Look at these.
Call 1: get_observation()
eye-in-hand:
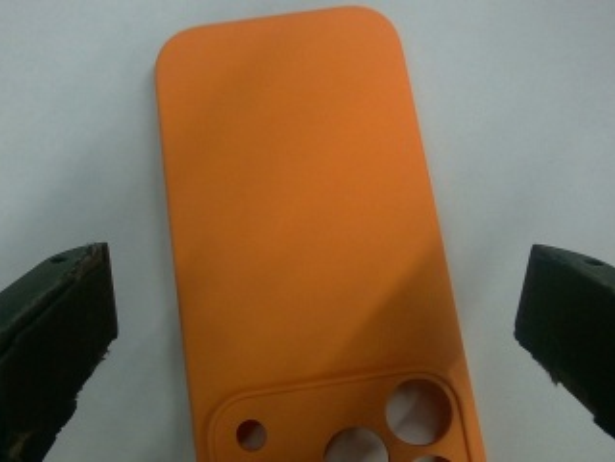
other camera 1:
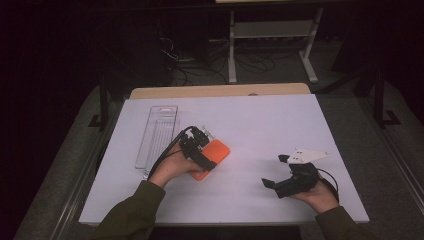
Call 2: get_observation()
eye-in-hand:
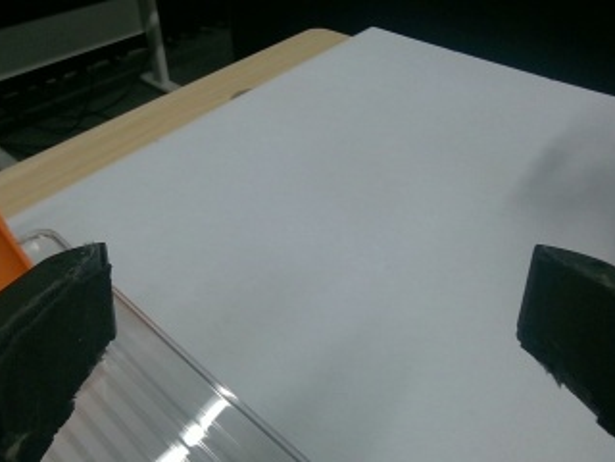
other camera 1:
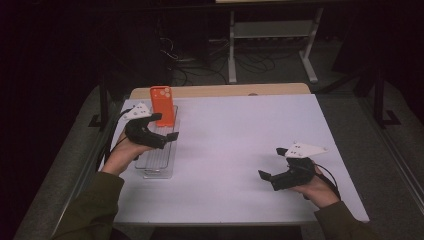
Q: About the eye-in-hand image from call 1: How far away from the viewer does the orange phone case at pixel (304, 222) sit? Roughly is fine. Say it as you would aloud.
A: Five inches.
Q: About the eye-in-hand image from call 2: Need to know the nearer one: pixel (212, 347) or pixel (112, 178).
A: Pixel (212, 347).
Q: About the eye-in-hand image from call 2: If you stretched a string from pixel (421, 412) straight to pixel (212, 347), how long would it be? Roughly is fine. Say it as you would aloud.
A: Five inches.
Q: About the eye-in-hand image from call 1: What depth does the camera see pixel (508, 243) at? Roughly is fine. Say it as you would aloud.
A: Five inches.
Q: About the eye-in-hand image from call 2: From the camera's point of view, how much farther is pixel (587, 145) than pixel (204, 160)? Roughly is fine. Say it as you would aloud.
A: Two inches.
